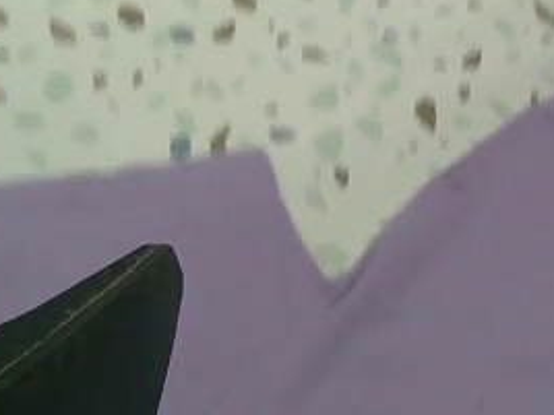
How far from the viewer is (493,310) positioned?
42.6cm

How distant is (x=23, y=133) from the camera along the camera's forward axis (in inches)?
17.76

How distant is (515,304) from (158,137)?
0.216 meters

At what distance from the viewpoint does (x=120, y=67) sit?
48.0cm

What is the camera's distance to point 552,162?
0.479m

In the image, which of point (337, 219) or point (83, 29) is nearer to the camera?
point (337, 219)

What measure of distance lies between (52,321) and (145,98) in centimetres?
36.9

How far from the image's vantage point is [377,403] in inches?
15.60

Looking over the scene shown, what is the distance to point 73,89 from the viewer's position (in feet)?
1.536

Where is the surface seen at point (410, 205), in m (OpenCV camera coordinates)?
(0.076, -0.001, 0.453)

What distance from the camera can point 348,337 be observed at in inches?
16.21

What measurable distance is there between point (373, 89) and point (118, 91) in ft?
0.486

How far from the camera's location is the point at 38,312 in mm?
116

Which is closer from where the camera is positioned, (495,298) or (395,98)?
(495,298)

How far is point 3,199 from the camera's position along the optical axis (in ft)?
1.416

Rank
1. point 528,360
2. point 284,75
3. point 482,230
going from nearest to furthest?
point 528,360 → point 482,230 → point 284,75

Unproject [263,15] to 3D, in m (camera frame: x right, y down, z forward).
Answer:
(-0.008, -0.122, 0.512)

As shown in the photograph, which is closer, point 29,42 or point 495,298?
point 495,298

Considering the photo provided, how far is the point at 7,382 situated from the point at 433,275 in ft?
1.176

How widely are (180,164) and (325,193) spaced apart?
0.262ft

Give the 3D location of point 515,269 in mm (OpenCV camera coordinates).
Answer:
(133, 35, 440)

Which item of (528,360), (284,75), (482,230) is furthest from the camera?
(284,75)

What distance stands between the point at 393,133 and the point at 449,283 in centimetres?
9.9
